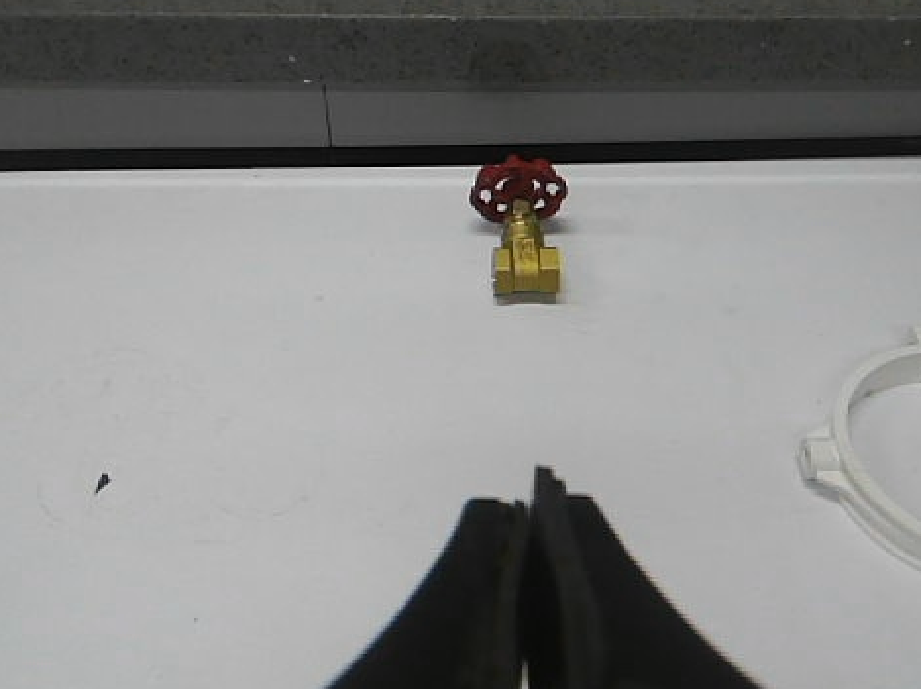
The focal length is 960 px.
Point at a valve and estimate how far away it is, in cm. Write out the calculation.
Position in the image: (517, 191)
Edge pixels: (518, 158), (518, 291)
Apparent size = 291 − 158 = 133 px
Physical size ≈ 7.2 cm
Depth = focal length × physical size / apparent size = 960 × 7.2 / 133 = 52.0 cm
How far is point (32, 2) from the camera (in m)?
0.502
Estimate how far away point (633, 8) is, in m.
0.521
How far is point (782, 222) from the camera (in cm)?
54.8
